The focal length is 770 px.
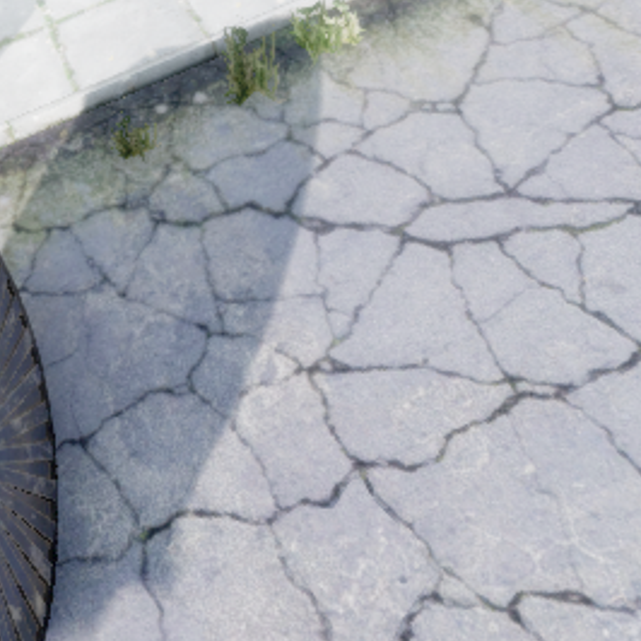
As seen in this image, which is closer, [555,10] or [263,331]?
[263,331]

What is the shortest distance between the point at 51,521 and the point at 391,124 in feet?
9.68

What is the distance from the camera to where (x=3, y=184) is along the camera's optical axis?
15.5 ft

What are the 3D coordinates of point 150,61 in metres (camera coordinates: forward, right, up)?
(4.96, -1.16, 1.77)

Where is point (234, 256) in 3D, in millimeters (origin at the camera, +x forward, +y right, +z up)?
(4358, -507, 374)

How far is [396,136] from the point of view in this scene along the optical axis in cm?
468

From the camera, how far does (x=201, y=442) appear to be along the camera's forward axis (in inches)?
152

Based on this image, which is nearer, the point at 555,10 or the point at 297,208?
the point at 297,208

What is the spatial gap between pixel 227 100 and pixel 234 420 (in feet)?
7.20

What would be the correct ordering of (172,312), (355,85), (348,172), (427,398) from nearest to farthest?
(427,398) → (172,312) → (348,172) → (355,85)

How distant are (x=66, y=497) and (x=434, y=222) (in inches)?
95.2

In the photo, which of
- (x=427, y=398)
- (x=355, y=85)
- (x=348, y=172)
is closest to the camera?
(x=427, y=398)

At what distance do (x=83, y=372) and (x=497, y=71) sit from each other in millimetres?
3062

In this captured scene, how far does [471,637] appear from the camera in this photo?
3454 mm

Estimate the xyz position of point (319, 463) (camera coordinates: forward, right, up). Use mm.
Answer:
(3798, -43, -652)

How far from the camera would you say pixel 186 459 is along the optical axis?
12.6ft

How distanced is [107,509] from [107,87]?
9.06 feet

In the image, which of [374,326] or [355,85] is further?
[355,85]

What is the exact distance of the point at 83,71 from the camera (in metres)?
5.17

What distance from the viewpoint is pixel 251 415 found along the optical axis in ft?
12.9

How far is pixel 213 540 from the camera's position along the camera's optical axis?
3.66m

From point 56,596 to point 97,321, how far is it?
142cm

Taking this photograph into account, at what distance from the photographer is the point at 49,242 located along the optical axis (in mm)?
4492
